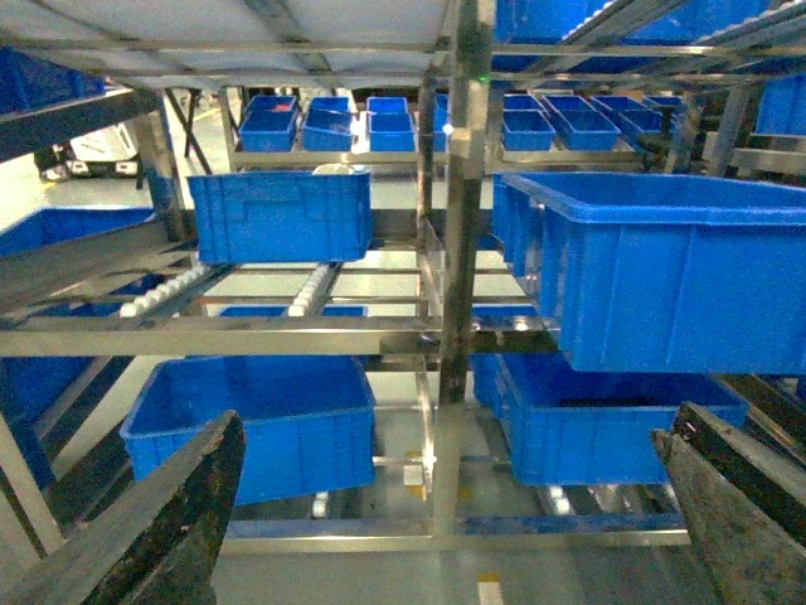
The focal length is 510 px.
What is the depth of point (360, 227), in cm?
98.7
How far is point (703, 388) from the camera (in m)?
1.069
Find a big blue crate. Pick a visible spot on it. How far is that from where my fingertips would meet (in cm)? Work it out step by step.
Where the fingertips would meet: pixel (459, 431), depth ≈ 10.0 cm
Big blue crate: pixel (256, 217), depth ≈ 94.1 cm
Forward = object depth - fingertip depth = 94.1 - 10.0 = 84.1 cm
Right of the fingertips ≈ -30.3 cm
Down from the fingertips ≈ -20.5 cm
Distance = sqrt(forward^2 + right^2 + down^2) = sqrt(84.1^2 + (-30.3)^2 + (-20.5)^2) = 91.7 cm
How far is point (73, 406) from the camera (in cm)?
102.5
